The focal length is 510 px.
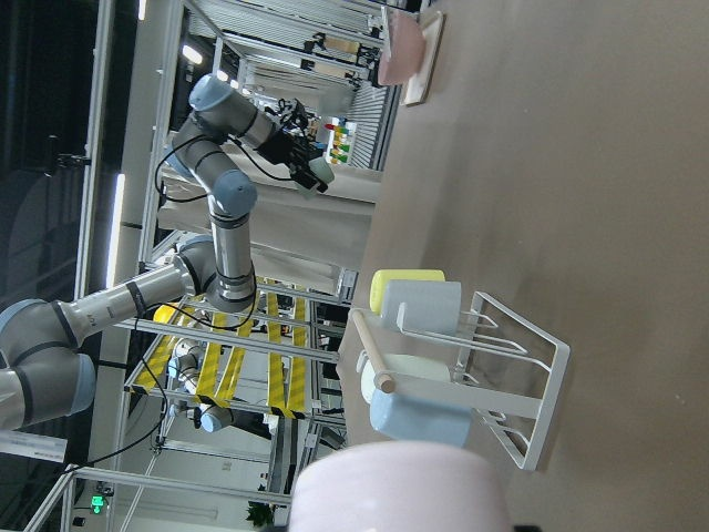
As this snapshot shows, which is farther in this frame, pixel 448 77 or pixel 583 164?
pixel 448 77

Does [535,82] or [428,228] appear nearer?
[535,82]

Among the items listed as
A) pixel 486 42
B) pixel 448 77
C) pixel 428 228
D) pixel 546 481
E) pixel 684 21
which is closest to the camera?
pixel 684 21

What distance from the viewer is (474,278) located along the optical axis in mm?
758

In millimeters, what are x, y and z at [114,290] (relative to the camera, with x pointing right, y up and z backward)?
(-578, -64, -1228)

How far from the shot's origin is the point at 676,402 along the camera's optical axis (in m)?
0.353

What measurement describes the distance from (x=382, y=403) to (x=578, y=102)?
387mm

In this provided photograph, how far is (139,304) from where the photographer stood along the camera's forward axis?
4.115ft

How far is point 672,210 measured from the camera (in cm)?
39.2

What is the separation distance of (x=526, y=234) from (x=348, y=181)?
5.414 ft

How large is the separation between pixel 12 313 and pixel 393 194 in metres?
0.980

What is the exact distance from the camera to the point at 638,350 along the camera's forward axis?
0.398 metres

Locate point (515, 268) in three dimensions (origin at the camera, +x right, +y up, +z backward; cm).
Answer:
(19.8, -0.6, -63.4)

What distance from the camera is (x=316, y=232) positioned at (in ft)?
7.641

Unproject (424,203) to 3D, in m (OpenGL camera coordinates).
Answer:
(0.151, 0.134, -1.122)

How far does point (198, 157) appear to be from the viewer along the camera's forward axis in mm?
962

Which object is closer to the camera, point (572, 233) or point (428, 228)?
point (572, 233)

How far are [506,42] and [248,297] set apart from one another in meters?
0.774

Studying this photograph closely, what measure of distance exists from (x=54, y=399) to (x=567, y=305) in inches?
37.45

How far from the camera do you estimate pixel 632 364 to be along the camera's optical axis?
0.402 metres

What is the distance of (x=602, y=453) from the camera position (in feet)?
1.365

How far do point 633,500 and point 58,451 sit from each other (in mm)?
907

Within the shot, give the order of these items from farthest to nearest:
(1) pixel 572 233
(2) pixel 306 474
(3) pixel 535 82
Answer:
(3) pixel 535 82 > (1) pixel 572 233 > (2) pixel 306 474
